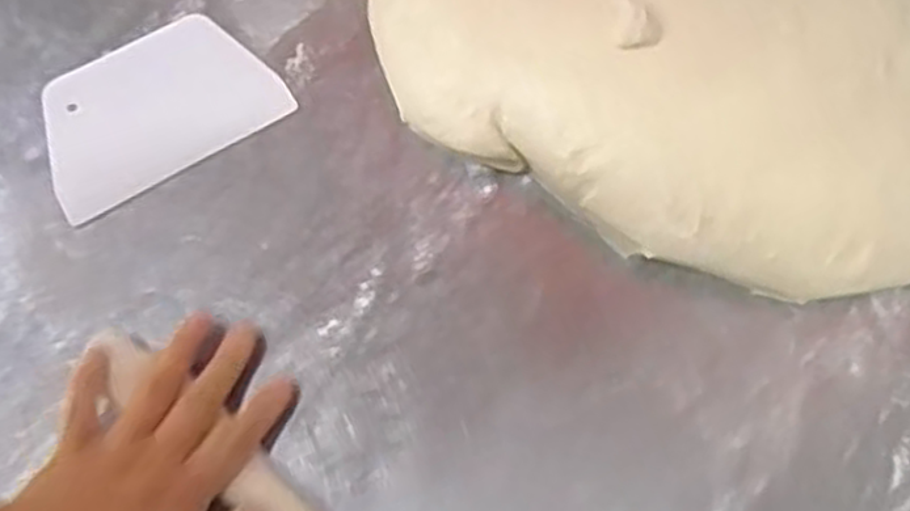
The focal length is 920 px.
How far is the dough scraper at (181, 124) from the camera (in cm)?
58.2
